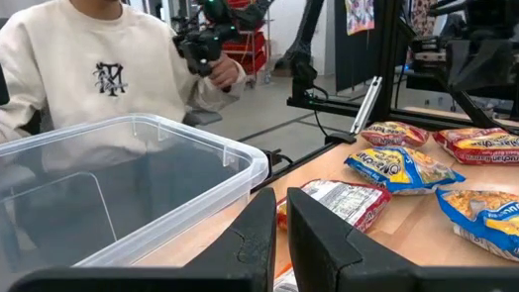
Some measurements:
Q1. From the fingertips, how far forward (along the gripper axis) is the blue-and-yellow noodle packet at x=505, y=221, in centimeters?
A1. 18.6 cm

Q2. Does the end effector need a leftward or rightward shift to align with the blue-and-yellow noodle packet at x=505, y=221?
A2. right

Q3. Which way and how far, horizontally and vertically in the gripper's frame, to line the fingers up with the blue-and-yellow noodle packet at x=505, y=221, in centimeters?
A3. 25.2 cm to the right / 13.6 cm down

